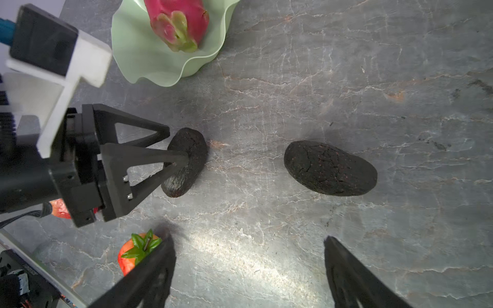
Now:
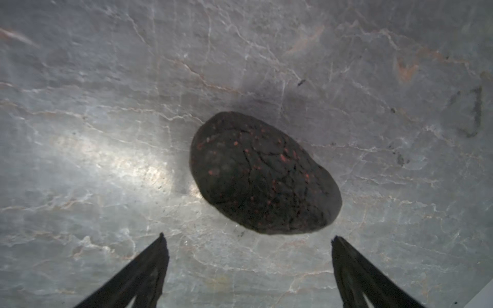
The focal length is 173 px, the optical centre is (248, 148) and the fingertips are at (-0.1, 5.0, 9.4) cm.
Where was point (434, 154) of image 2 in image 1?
[476, 133]
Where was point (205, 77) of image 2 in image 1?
[284, 137]
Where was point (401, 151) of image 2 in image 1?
[435, 140]
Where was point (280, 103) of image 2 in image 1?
[324, 136]
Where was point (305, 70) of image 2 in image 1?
[331, 118]
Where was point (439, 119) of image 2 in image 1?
[454, 109]
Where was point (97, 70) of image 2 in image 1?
[246, 147]
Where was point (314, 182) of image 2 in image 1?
[349, 166]
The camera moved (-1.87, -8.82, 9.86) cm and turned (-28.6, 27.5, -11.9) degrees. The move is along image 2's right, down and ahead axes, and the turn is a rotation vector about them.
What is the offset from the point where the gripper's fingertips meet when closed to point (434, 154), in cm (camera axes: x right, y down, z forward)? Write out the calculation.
Same point in image 1: (476, 133)
Lens distortion: small
Without the rotation = (476, 133) rotated by (28.6, -27.5, 11.9) degrees = (346, 88)
Disparity in x = 346 - 434 = -88 px
Pixels from centre = 346 - 248 = 98 px
Depth = (focal length * move right - pixels from centre * move ahead) / disparity = (173 * (-1.87) - 98 * 9.86) / (-88) = (-323.51 - 966.28) / (-88) = -1289.79 / (-88) = 14.7 cm
Right of the camera = (x - centre x) * depth / focal length = (434 - 248) * 14.7 / 173 = 15.8 cm
Down from the camera = (y - centre y) * depth / focal length = (154 - 148) * 14.7 / 173 = 0.5 cm
Offset = (right, down, depth) - fingertips = (15.8, 0.5, 14.7) - (-0.1, 5.0, 9.4) = (15.9, -4.5, 5.3) cm
If I closed now, would that point be between the fingertips? no
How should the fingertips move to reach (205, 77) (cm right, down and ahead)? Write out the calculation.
Same point in image 1: (284, 137)
Lens distortion: small, but non-square pixels can throw off triangulation
Depth by eye ≈ 10.0 cm
Right of the camera ≈ -2.5 cm
Down from the camera ≈ -3.9 cm
Offset = (right, down, depth) - fingertips = (-2.5, -3.9, 10.0) - (-0.1, 5.0, 9.4) = (-2.4, -8.9, 0.6) cm
If I closed now, would that point be between the fingertips? no
